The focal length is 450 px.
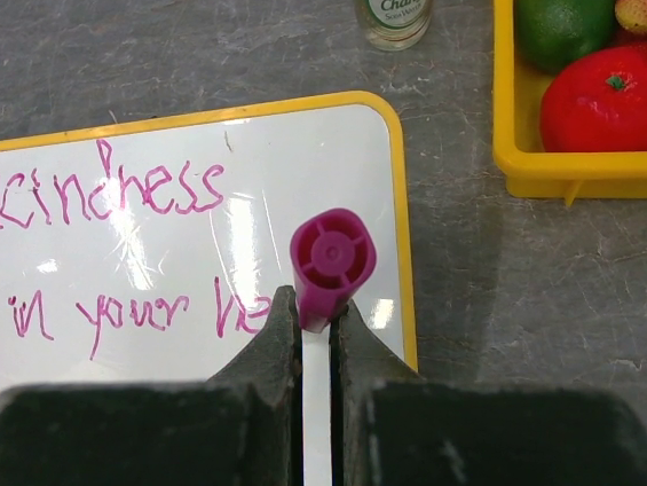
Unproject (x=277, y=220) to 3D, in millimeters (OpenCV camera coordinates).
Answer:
(-22, -11, 217)

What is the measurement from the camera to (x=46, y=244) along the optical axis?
255 mm

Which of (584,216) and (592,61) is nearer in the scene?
(592,61)

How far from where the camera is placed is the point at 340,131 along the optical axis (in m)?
0.202

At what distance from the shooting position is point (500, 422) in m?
0.032

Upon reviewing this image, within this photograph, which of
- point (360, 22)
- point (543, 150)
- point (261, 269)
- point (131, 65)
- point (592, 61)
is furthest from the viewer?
point (131, 65)

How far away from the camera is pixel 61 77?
496mm

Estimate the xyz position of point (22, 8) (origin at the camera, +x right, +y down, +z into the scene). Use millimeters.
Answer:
(-388, -302, 573)

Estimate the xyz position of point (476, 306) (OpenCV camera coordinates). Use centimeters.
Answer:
(10.0, 4.1, 29.0)

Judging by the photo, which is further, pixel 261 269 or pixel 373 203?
pixel 261 269

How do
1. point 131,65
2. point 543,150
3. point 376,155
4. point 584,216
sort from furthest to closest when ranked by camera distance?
point 131,65 > point 543,150 > point 584,216 > point 376,155

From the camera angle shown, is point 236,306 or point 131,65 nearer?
point 236,306

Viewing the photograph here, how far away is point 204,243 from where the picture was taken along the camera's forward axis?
9.05 inches

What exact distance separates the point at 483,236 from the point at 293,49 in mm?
255

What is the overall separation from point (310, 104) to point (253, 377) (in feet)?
0.484

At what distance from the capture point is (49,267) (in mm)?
257

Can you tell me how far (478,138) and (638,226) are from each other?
0.402ft

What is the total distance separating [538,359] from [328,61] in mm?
302

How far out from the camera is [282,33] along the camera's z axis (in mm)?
437

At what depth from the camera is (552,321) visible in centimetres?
27.6

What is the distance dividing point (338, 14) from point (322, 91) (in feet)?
0.308

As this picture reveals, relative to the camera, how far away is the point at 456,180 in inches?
12.98

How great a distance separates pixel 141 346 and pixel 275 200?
0.387ft
